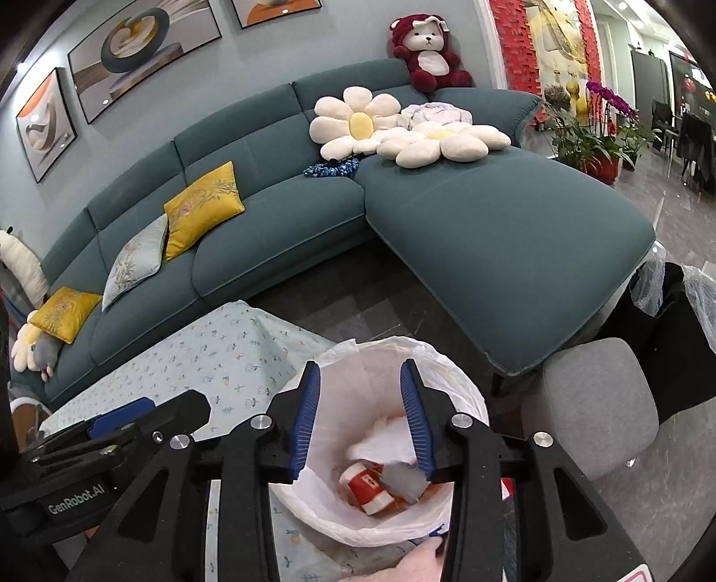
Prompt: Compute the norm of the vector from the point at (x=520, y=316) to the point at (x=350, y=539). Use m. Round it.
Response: It's about 0.43 m.

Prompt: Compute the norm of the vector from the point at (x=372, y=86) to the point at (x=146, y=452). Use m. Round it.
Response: It's about 1.72 m.

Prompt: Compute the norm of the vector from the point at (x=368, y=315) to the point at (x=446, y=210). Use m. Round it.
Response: It's about 0.52 m.

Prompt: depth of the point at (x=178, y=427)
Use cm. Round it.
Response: It's roughly 10 cm from the lens.

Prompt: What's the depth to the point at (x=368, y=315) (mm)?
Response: Approximately 1035 mm.

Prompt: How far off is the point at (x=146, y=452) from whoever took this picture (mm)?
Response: It's roughly 75 mm from the lens.

